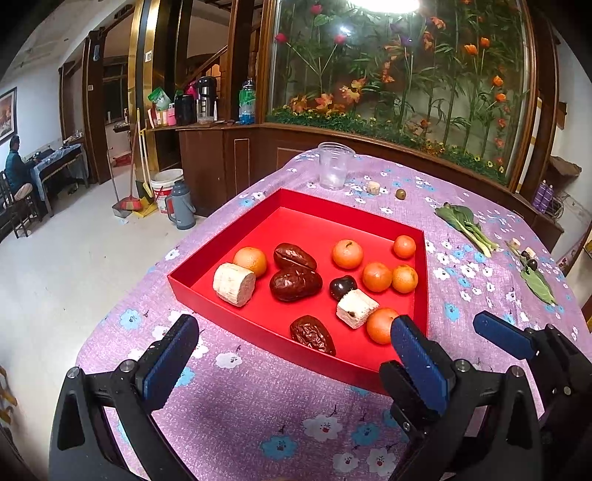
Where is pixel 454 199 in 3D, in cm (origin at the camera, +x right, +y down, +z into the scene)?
(45.5, -14.1, 52.1)

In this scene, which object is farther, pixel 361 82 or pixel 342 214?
pixel 361 82

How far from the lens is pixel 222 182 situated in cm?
150.3

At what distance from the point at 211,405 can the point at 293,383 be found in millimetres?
66

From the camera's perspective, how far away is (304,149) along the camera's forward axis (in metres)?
1.356

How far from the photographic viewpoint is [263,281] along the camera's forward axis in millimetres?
236

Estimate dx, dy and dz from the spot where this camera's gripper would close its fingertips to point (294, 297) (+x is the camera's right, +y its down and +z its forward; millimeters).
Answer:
(-1, 11, 82)

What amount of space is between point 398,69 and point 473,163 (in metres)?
0.758

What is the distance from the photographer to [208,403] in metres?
0.131

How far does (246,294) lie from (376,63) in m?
1.451

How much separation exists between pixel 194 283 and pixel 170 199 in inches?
60.90

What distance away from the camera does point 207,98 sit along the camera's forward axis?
4.539ft

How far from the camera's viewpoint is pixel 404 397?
7.6 cm

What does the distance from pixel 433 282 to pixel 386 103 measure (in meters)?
1.304

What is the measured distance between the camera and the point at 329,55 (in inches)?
39.53

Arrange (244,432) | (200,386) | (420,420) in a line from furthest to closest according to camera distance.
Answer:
(200,386) > (244,432) > (420,420)

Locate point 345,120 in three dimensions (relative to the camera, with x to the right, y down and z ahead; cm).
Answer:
(31.0, -80.2, 123.4)

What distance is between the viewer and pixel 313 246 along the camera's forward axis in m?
0.289

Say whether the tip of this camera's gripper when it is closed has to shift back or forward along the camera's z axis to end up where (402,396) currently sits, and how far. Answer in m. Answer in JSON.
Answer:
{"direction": "back", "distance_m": 0.054}

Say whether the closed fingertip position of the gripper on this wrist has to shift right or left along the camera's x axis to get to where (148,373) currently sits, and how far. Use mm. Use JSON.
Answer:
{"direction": "left", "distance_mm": 50}

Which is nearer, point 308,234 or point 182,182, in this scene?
point 308,234

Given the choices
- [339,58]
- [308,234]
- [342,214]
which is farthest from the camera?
[339,58]

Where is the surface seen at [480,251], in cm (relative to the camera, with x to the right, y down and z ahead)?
(35.3, 0.3, 32.6)

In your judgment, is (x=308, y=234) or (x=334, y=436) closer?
(x=334, y=436)

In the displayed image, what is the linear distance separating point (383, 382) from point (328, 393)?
74 millimetres

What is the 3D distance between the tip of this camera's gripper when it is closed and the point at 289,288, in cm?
7.7

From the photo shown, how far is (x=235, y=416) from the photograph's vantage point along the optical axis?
0.127 m
